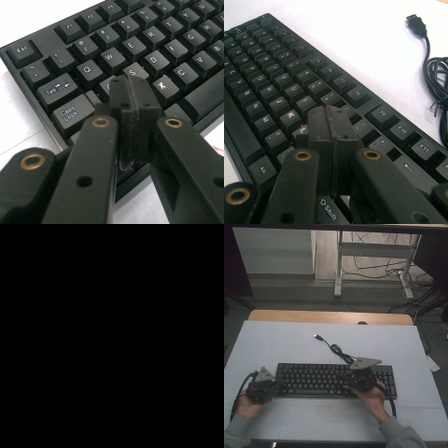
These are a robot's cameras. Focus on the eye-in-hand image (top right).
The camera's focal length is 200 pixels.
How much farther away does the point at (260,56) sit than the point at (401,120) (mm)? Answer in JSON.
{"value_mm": 51}
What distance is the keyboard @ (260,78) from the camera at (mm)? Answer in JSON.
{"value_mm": 189}
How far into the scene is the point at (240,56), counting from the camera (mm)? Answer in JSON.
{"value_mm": 211}
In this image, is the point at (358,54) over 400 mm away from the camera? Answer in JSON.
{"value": false}
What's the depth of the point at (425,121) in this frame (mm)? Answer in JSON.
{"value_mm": 191}
